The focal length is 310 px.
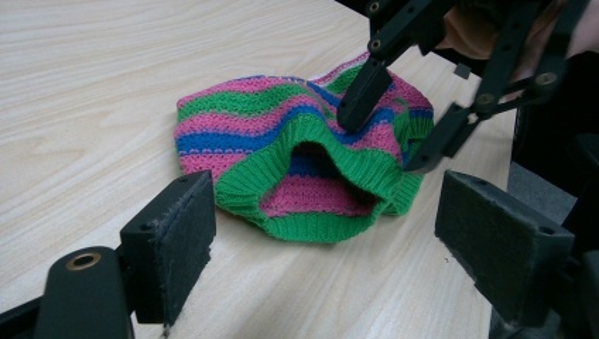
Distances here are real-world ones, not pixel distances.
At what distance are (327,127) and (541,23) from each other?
0.110 m

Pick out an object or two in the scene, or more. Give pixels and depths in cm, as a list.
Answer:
- knitted hat [283,151]: 16.4 cm

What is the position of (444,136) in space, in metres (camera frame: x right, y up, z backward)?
(0.067, 0.016, -0.142)

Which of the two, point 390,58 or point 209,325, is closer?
point 209,325

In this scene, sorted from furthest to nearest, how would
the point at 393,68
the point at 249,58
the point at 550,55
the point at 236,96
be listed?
the point at 393,68, the point at 249,58, the point at 236,96, the point at 550,55

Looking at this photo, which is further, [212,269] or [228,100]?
[228,100]

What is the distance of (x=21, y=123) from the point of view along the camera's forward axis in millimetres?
174

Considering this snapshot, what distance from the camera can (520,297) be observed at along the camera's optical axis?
64mm

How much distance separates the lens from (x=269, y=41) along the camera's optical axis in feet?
1.079

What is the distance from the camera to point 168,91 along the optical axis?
0.750ft

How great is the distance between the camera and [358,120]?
17.7 centimetres

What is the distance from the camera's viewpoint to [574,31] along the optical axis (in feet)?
0.402

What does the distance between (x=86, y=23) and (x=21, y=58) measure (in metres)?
0.069

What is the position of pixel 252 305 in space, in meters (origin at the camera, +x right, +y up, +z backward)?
(-0.022, -0.064, -0.143)

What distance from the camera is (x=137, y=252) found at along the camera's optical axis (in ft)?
0.199

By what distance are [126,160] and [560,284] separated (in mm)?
194

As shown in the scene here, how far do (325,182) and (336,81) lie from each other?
10.1cm

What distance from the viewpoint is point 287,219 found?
0.563ft
